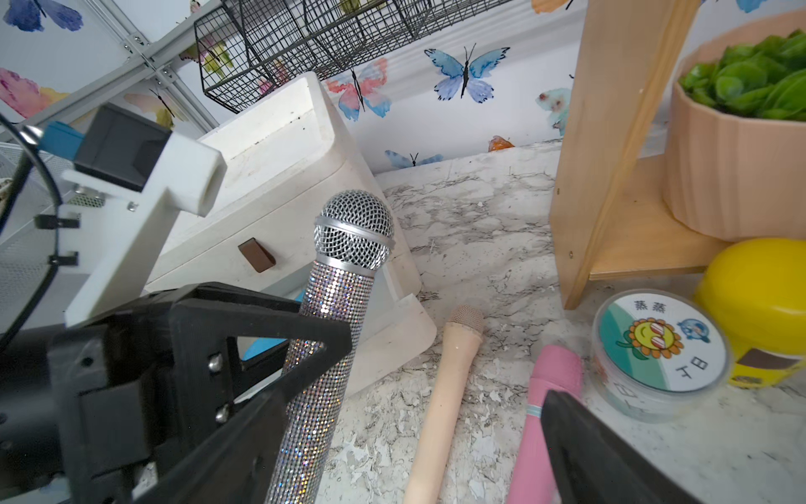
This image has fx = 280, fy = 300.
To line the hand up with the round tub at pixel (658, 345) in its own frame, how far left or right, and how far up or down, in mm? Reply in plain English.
Move the gripper 198 mm to the right and 74 mm down.
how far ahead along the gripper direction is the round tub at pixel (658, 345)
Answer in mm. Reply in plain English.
106 mm from the fingertips.
